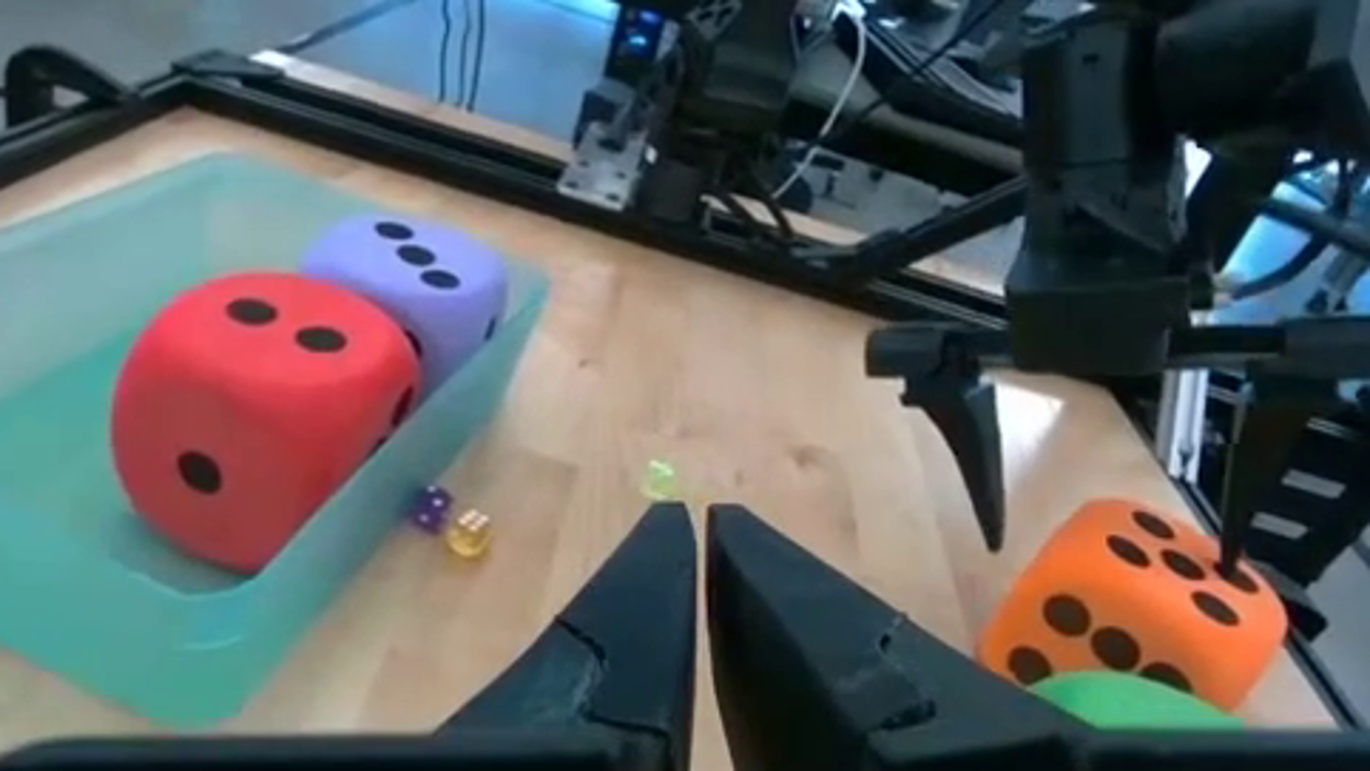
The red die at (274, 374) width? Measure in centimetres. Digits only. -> 10.3
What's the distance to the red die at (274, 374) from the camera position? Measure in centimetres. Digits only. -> 29.4
